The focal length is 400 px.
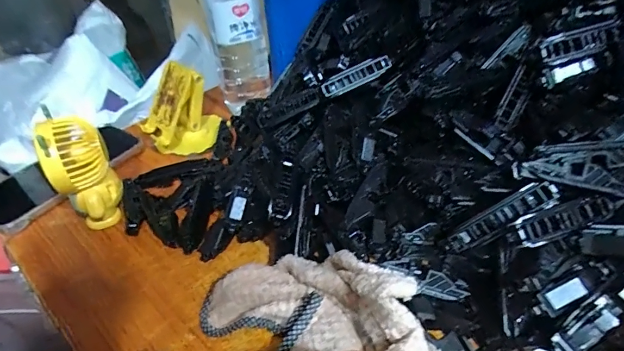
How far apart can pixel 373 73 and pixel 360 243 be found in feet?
0.60

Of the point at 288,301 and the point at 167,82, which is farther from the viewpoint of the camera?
the point at 167,82

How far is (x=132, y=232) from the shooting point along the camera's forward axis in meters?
0.39

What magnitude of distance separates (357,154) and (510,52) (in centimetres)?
16.0

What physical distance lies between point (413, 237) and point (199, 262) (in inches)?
7.39

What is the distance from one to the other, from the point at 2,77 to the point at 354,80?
0.88m

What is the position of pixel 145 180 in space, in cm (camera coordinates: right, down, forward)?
(-17.6, 0.5, 42.6)

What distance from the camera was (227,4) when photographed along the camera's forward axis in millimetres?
461

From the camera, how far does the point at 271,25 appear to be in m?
0.49

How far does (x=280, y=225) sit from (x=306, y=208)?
0.03 m

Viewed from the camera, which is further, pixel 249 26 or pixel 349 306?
pixel 249 26

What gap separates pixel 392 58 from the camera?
419 mm

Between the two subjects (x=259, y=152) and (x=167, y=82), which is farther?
(x=167, y=82)

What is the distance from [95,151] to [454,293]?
32.4 centimetres

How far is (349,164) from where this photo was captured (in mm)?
363

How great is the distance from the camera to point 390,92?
1.222 feet

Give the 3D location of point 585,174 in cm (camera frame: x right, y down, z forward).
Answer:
(18.1, -0.1, 26.6)

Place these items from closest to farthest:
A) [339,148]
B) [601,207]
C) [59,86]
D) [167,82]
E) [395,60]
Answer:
[601,207] < [339,148] < [395,60] < [167,82] < [59,86]

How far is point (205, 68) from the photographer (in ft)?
2.85

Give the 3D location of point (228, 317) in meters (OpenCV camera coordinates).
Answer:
(-0.064, 0.107, 0.305)

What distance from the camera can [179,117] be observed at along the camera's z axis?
48.9 centimetres

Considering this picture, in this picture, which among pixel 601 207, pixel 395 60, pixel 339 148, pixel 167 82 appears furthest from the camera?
pixel 167 82

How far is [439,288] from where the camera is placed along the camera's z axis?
0.991 ft
